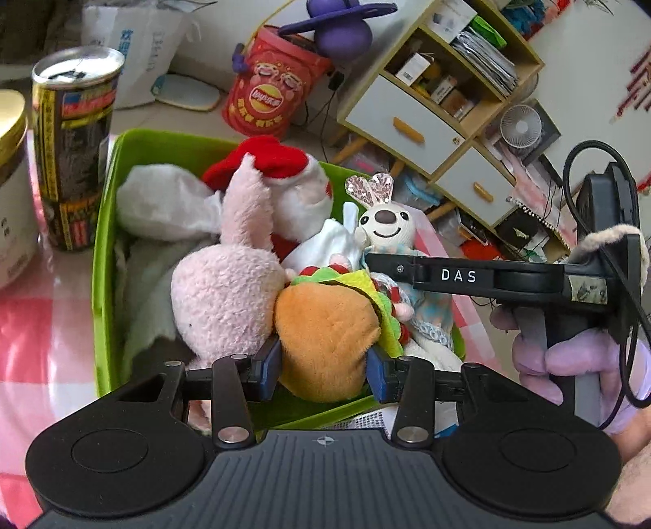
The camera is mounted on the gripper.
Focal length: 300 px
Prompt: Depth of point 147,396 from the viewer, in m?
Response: 0.075

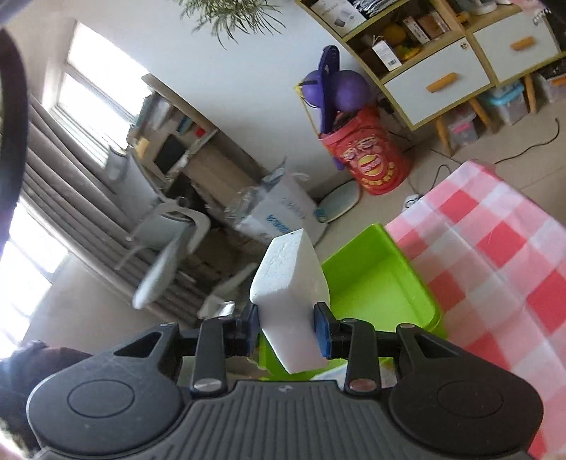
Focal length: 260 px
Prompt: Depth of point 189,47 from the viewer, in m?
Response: 0.943

